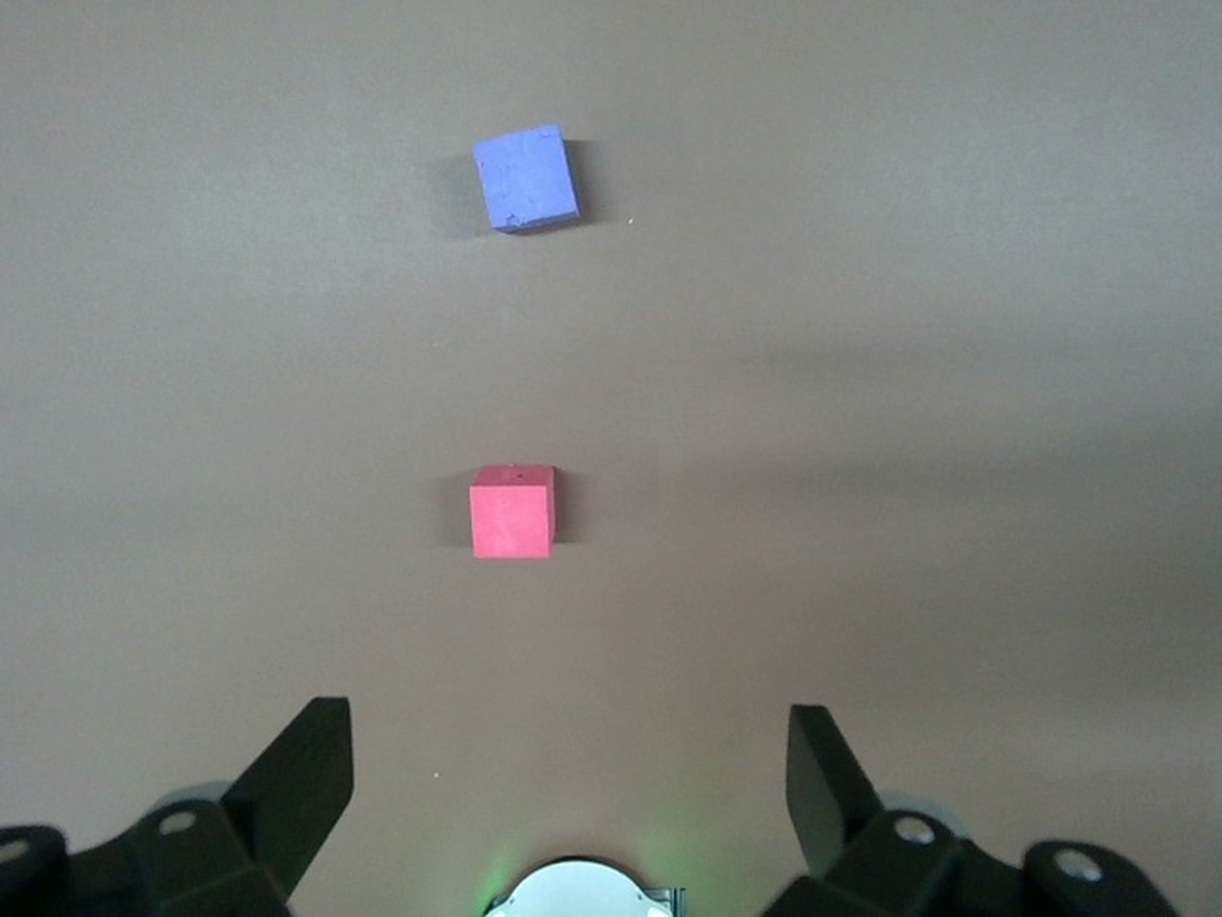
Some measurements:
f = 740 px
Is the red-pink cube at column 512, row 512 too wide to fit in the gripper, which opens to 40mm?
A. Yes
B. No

A

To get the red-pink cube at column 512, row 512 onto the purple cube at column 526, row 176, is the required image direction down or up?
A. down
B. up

B

